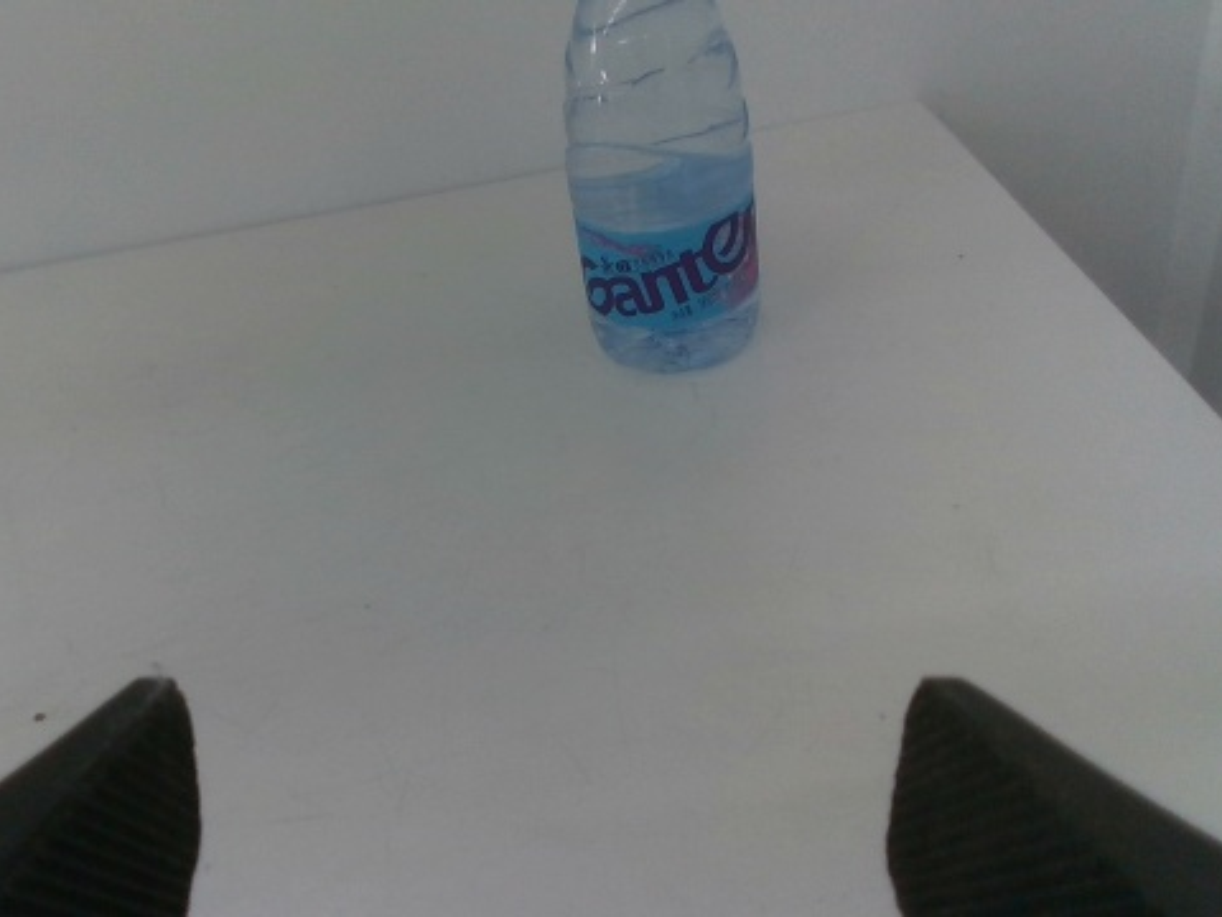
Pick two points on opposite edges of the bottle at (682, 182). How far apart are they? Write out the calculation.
Physical span ≈ 6.2 cm
Edges: (570, 189), (753, 178)
Apparent span = √((753 − 570)² + (189 − 178)²) = 183 px
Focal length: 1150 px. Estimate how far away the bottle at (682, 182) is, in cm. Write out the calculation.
Distance from the camera = focal length × physical span ÷ apparent span = 1150 × 6.2 ÷ 183 = 39.0 cm
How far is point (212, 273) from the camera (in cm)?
58.1
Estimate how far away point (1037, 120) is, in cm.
60.4
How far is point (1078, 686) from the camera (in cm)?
28.9
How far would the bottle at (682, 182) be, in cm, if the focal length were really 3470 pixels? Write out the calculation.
Distance from the camera = focal length × physical span ÷ apparent span = 3470 × 6.2 ÷ 183 = 117.6 cm
